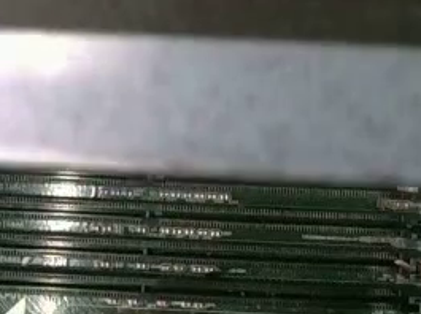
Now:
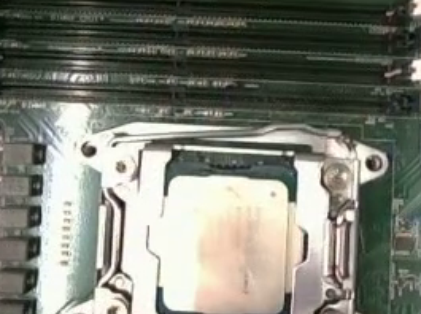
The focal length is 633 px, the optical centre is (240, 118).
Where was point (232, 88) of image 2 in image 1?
[215, 274]
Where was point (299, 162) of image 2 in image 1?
out of view
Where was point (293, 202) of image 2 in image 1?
out of view
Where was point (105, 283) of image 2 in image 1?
out of view
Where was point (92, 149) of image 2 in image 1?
out of view
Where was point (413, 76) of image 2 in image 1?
out of view
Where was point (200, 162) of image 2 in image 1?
out of view
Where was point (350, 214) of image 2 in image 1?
out of view
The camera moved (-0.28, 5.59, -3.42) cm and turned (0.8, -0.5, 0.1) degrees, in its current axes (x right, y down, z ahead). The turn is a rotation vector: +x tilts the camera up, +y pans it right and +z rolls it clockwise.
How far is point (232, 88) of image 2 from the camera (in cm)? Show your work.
In image 1: (215, 274)
Lens distortion: small
With the camera's turn undone = (215, 274) rotated by (-0.8, 0.5, -0.1) degrees = (221, 283)
Parallax in y = 283 - 88 = 195 px
Pixels from centre = 283 - 118 = 165 px
Depth = (focal length * move down - pixels from centre * move ahead) / parallax = (633 * 5.59 - 165 * (-3.42)) / 195 = (3538.47 - (-564.3)) / 195 = 4102.77 / 195 = 21.0 cm
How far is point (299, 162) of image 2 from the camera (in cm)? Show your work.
In image 1: out of view, so can't triangulate
Depth ≈ 20.2 cm
